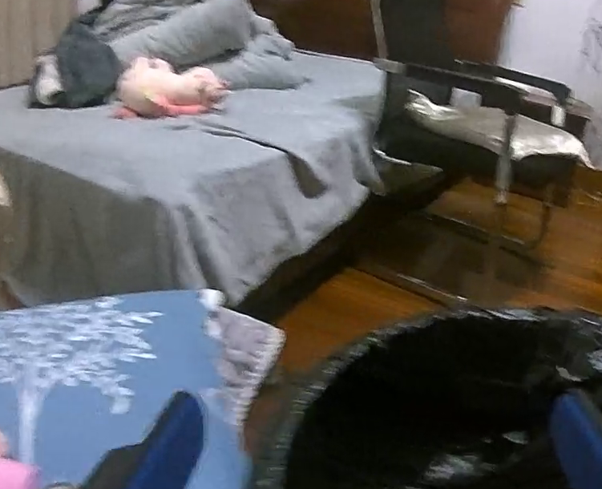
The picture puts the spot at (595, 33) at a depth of 1.98 m.
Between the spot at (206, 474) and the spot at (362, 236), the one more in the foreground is the spot at (206, 474).
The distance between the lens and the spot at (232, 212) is 0.96 m.
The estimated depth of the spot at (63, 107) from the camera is 1.48 m.
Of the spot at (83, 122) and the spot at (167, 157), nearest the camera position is the spot at (167, 157).
